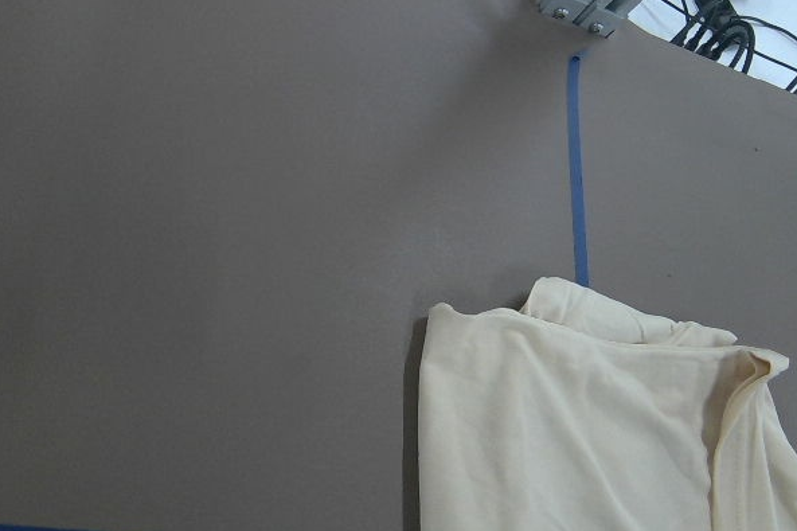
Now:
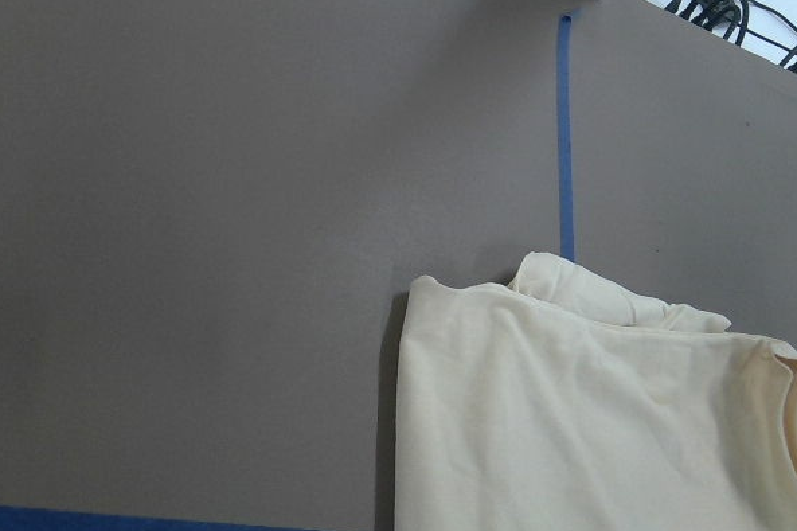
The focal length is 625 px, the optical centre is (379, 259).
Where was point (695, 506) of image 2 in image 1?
[706, 515]
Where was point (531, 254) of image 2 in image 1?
[541, 280]
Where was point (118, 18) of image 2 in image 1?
[166, 81]
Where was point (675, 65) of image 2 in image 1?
[680, 94]
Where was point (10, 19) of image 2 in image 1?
[73, 88]
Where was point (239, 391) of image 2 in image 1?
[278, 411]
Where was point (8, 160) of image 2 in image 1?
[75, 212]
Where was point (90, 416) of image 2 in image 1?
[149, 434]
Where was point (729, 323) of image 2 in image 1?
[734, 337]
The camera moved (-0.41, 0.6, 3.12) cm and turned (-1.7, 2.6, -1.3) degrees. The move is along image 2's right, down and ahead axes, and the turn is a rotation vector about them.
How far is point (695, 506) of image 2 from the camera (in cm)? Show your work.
Match in image 1: (706, 515)
Lens distortion: small
Corrected for the turn = (706, 515) rotated by (1.7, -2.6, 1.3) degrees = (662, 495)
Shift in x = 662 - 695 = -33 px
Pixels from centre = 662 - 379 = 283 px
Depth = (focal length * move right - pixels from centre * move ahead) / shift = (625 * (-0.41) - 283 * 3.12) / (-33) = (-256.25 - 882.96) / (-33) = -1139.21 / (-33) = 34.5 cm
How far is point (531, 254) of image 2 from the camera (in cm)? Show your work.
Match in image 1: (541, 280)
Lens distortion: small
Corrected for the turn = (541, 280) rotated by (1.7, -2.6, 1.3) degrees = (511, 265)
Shift in x = 511 - 531 = -20 px
Pixels from centre = 511 - 379 = 132 px
Depth = (focal length * move right - pixels from centre * move ahead) / shift = (625 * (-0.41) - 132 * 3.12) / (-20) = (-256.25 - 411.84) / (-20) = -668.09 / (-20) = 33.4 cm
